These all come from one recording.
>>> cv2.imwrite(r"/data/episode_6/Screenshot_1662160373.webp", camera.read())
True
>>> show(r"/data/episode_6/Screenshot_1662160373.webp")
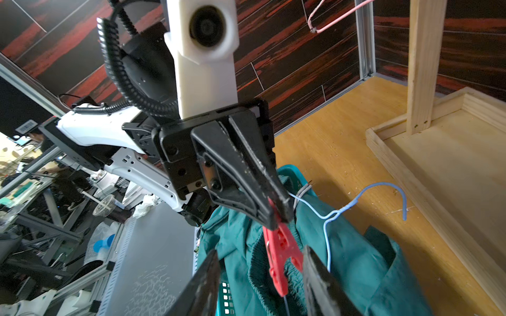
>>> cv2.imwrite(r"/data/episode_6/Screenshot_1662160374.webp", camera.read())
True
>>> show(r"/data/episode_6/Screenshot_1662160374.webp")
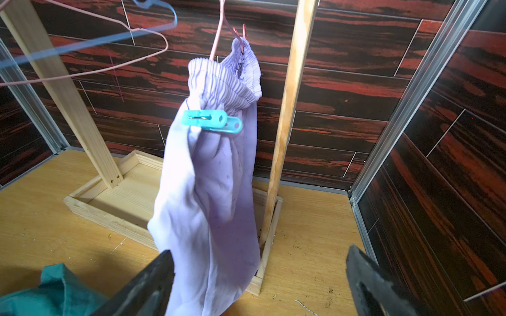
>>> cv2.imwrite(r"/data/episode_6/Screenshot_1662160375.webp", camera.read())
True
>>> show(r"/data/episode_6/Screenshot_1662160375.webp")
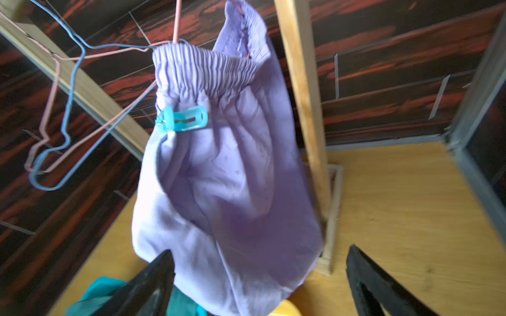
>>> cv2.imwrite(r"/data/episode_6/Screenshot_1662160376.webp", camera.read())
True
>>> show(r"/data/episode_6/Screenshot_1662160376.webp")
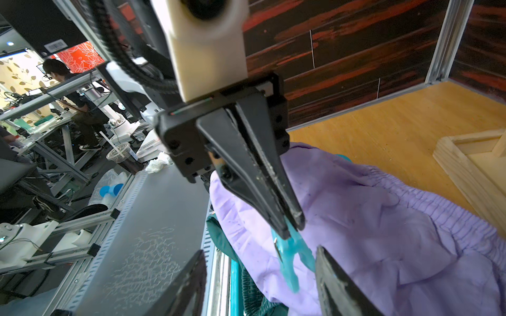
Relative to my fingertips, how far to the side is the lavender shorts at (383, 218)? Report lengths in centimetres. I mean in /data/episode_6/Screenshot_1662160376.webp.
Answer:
Right by 15.3 cm.
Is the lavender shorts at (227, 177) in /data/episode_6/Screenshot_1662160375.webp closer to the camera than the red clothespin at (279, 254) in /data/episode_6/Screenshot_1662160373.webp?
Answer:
No.
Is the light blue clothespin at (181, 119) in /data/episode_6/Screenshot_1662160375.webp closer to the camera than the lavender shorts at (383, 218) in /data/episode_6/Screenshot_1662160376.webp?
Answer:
Yes.
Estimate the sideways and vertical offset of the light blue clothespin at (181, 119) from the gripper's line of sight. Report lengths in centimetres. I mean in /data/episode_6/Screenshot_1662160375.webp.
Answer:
Left by 6.1 cm, up by 5.0 cm.
